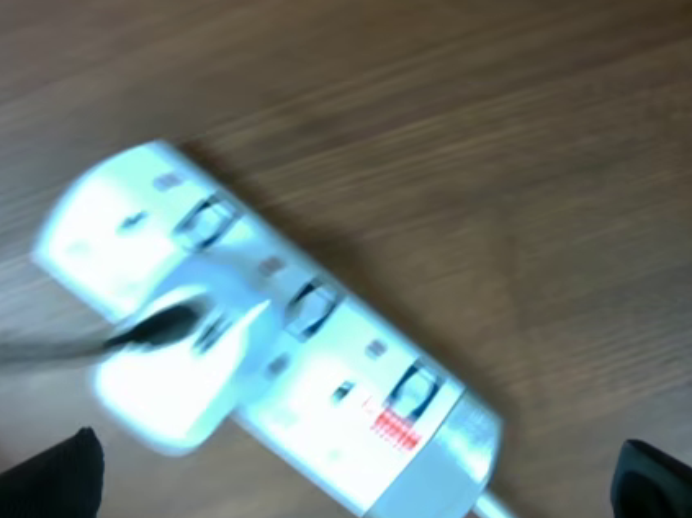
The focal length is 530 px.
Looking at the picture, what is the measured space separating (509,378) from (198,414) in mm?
133

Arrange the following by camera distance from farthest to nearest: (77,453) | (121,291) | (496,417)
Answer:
1. (496,417)
2. (121,291)
3. (77,453)

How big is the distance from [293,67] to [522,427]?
0.189 meters

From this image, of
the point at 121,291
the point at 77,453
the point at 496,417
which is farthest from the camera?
the point at 496,417

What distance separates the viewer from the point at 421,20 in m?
0.229

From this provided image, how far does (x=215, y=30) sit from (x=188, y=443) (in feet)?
0.567

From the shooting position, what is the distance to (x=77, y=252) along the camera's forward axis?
21.5cm

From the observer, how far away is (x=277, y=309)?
0.621 feet

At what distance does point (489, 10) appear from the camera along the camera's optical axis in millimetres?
226

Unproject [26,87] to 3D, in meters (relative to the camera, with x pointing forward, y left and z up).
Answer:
(0.242, 0.144, 0.077)

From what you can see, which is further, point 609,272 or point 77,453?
point 609,272

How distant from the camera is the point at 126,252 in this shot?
8.37 inches

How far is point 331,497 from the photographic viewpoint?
9.52 inches

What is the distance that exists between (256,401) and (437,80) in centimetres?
15.5

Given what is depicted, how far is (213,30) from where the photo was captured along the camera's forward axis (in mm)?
235

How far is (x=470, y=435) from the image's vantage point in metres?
0.213

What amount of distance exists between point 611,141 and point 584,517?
16.8cm

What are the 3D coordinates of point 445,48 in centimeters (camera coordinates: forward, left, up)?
(22.8, -4.3, 9.1)

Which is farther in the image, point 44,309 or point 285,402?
point 44,309

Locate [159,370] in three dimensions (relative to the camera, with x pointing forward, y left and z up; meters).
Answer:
(0.185, 0.065, -0.039)

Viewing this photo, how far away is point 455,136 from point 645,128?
0.081m

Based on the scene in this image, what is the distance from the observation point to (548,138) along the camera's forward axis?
227mm

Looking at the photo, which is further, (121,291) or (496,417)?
(496,417)
